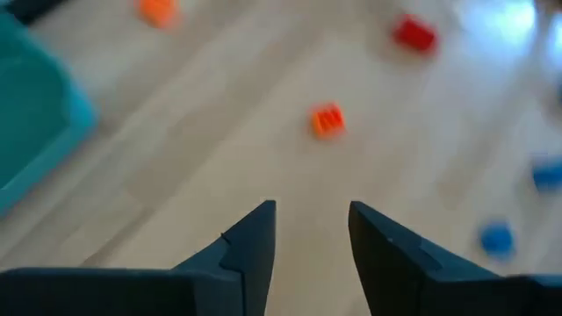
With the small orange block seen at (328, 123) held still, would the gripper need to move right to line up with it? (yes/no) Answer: Yes
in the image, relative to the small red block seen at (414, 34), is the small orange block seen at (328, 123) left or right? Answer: left
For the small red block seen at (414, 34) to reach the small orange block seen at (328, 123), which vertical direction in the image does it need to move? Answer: down
